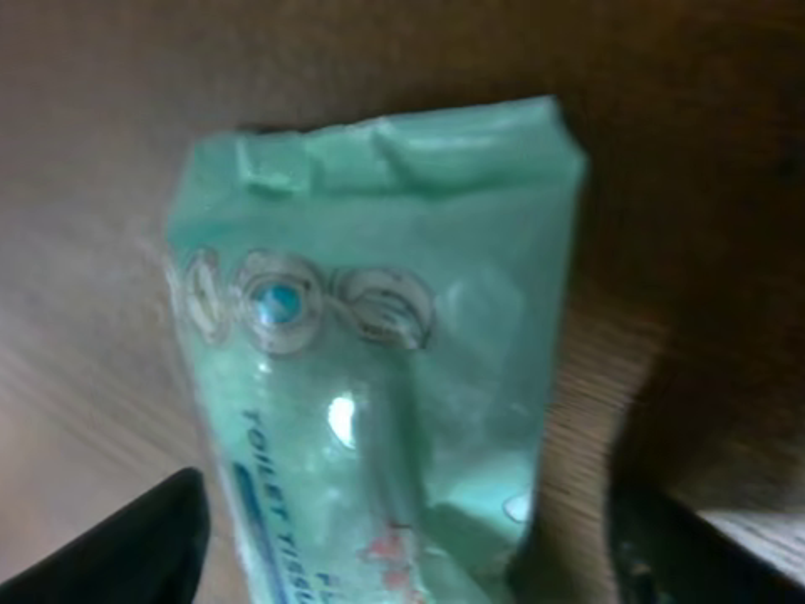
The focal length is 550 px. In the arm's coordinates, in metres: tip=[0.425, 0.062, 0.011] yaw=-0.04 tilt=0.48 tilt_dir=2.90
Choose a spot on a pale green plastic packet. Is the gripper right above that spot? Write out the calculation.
Pale green plastic packet: at (369, 234)
Spot straight below the gripper: (403, 499)
Offset right in the picture ≈ -0.003 m
Offset up in the picture ≈ 0.048 m
Picture right, in the arm's axes = (cos(yaw), sin(yaw)) = (cos(-0.04), sin(-0.04)) = (0.999, -0.040)
Picture up, in the arm's axes = (-sin(yaw), cos(yaw)) = (0.040, 0.999)
Move = offset right × picture right + offset up × picture up = -0.003 × (0.999, -0.040) + 0.048 × (0.040, 0.999) = (-0.001, 0.048) m
Goal = tip + move = (0.425, 0.062) + (-0.001, 0.048) = (0.424, 0.110) m
Length of the move = √((-0.001)² + 0.048²) = 0.048 m
Lined up (within 0.02 m)? 0.048 ≥ 0.02, so no
